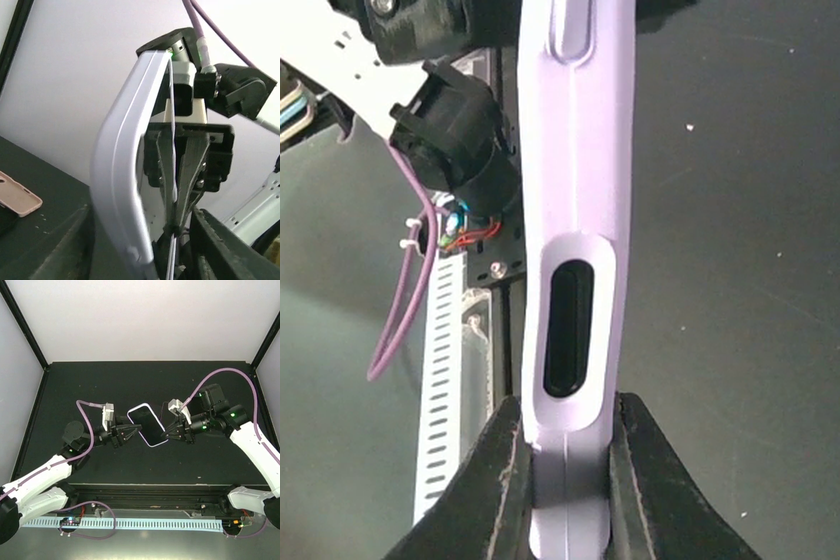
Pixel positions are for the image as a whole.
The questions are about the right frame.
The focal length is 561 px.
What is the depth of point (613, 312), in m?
0.072
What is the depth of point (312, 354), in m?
0.573
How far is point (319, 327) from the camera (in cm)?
59.3
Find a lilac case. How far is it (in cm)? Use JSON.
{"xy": [579, 143], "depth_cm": 6.8}
